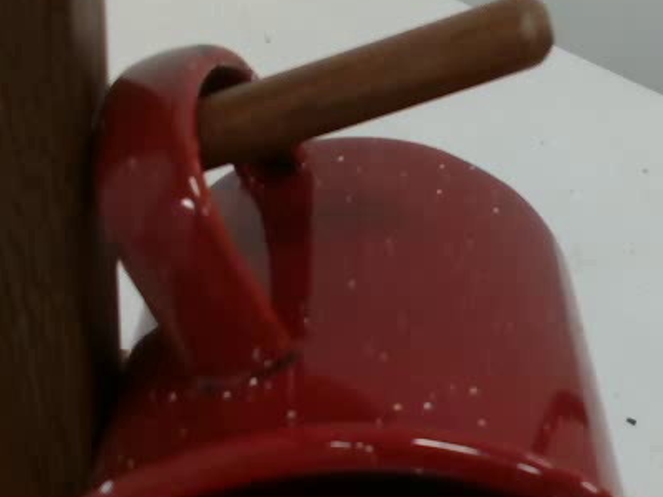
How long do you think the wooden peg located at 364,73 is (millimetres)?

48 mm

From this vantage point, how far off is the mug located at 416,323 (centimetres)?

14.3 cm

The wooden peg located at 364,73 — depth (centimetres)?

12.9 cm

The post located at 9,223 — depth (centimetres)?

13.0 cm

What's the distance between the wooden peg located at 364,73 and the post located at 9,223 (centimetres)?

4.9 cm

